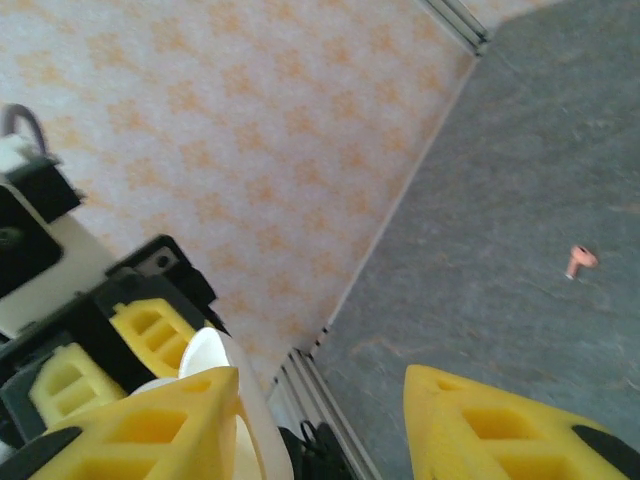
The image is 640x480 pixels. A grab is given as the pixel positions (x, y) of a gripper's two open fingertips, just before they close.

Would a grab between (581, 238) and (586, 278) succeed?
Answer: Yes

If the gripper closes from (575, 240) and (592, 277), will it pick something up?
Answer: Yes

